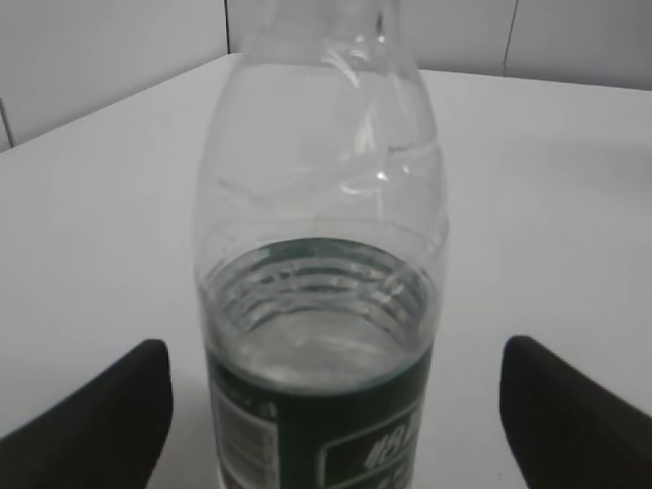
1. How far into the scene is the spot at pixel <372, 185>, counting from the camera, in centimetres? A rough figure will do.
35 centimetres
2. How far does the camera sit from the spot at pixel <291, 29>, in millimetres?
641 millimetres
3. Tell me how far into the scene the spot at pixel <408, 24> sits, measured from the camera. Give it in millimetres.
685 millimetres
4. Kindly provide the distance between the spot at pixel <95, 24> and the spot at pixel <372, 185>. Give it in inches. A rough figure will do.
13 inches
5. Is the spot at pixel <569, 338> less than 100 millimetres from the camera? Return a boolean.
false
